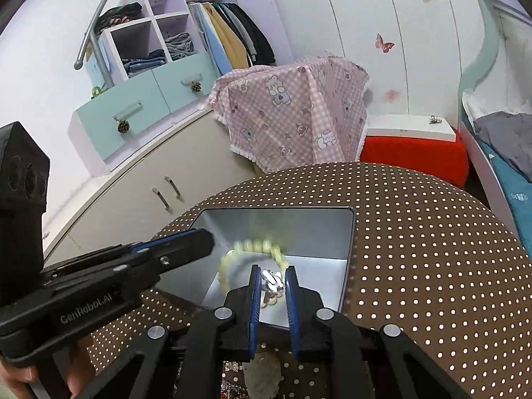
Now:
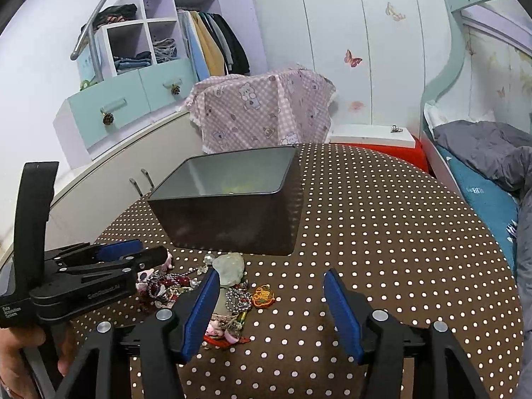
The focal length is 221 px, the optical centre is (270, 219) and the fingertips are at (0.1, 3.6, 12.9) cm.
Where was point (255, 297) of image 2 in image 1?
out of view
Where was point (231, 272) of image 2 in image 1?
[266, 387]
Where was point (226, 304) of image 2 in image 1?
out of view
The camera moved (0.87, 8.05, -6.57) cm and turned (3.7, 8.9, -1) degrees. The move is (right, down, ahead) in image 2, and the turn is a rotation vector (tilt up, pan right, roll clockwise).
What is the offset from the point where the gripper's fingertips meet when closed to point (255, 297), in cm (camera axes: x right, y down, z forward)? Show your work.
Match in image 1: out of view, so can't triangulate
Depth by eye ≈ 16.3 cm
Right of the camera ≈ -1.1 cm
Down from the camera ≈ 6.1 cm
From the fingertips = (right, down, depth) - fingertips = (-1.1, 6.1, 16.3) - (0.1, 3.6, 12.9) = (-1.2, 2.5, 3.4) cm
Would the fingertips close on that exact spot? no
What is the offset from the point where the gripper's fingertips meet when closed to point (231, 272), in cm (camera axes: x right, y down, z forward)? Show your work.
Match in image 1: (266, 387)
Lens distortion: too large to triangulate
Depth by eye ≈ 17.9 cm
Right of the camera ≈ -3.2 cm
Down from the camera ≈ 4.5 cm
From the fingertips = (right, down, depth) - fingertips = (-3.2, 4.5, 17.9) - (0.1, 3.6, 12.9) = (-3.3, 0.9, 5.0) cm
Would the fingertips close on that exact spot? no
